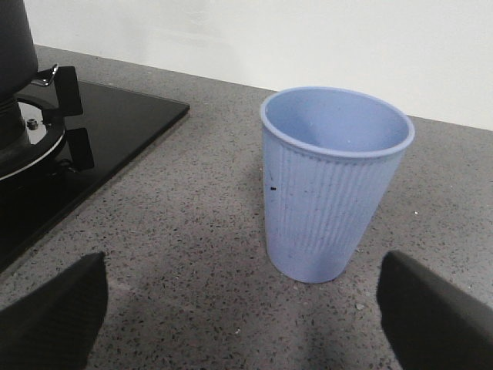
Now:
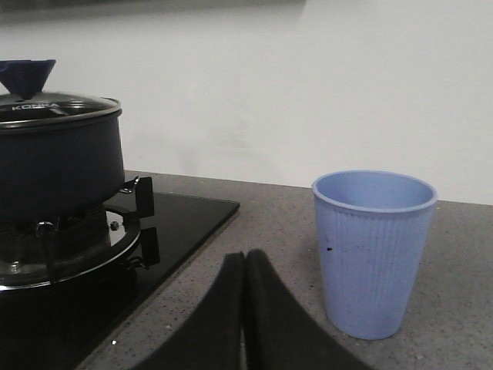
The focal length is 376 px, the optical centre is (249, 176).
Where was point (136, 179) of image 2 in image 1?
[54, 68]
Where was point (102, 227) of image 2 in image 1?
[16, 126]
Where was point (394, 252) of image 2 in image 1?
[349, 202]
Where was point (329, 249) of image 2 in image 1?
[273, 188]
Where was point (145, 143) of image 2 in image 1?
[80, 18]
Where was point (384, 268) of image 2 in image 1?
[334, 218]
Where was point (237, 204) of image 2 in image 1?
[187, 106]
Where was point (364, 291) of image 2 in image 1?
[308, 239]
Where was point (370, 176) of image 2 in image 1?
[337, 96]
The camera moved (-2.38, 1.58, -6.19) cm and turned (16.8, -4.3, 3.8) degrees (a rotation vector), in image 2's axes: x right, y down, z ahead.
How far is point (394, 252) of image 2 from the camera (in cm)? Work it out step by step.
Match in image 1: (349, 202)
Lens distortion: small
Corrected for the turn = (349, 202) rotated by (-16.8, 4.3, -3.8) degrees = (393, 312)
Parallax in y = 312 - 252 = 60 px
Pixels from centre = 312 - 176 = 136 px
Depth = (focal length * move down - pixels from centre * move ahead) / parallax = (376 * 1.58 - 136 * (-6.19)) / 60 = (594.08 - (-841.84)) / 60 = 1435.92 / 60 = 23.9 cm
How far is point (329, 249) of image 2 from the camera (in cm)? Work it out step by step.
Match in image 1: (273, 188)
Lens distortion: small
Corrected for the turn = (273, 188) rotated by (-16.8, 4.3, -3.8) degrees = (308, 301)
Parallax in y = 301 - 249 = 52 px
Pixels from centre = 301 - 176 = 125 px
Depth = (focal length * move down - pixels from centre * move ahead) / parallax = (376 * 1.58 - 125 * (-6.19)) / 52 = (594.08 - (-773.75)) / 52 = 1367.83 / 52 = 26.3 cm
